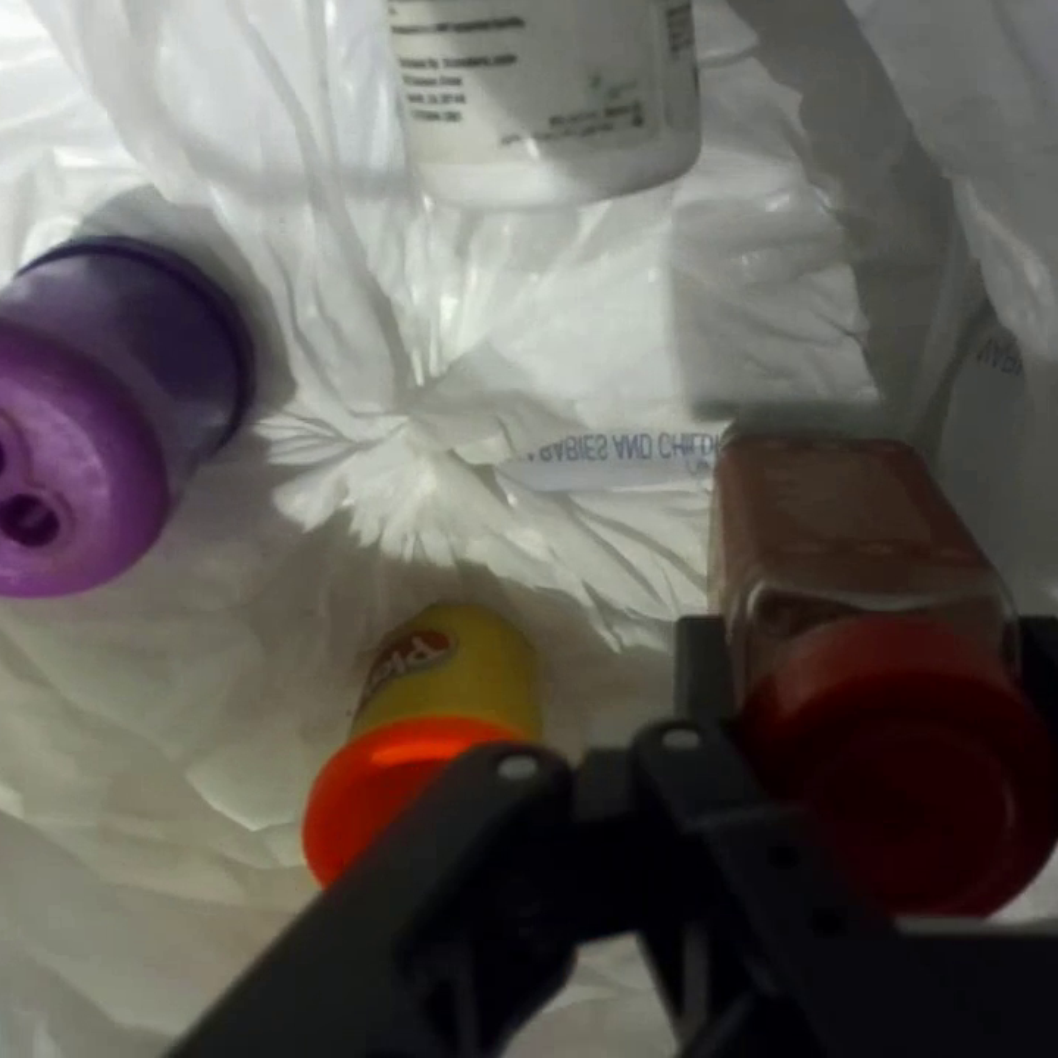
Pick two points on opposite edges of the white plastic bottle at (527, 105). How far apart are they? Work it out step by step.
Physical size ≈ 4.3 cm
Opposite edges: (401, 105), (700, 105)
Size in pixels = 700 - 401 = 299 px
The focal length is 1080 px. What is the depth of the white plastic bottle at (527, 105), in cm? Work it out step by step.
Distance = focal length * physical size / size in pixels = 1080 * 4.3 / 299 = 15.5 cm
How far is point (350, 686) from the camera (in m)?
0.241
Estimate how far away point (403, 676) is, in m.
0.221
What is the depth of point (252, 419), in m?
0.211
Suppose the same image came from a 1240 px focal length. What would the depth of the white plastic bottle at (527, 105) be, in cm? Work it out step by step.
Distance = focal length * physical size / size in pixels = 1240 * 4.3 / 299 = 17.8 cm
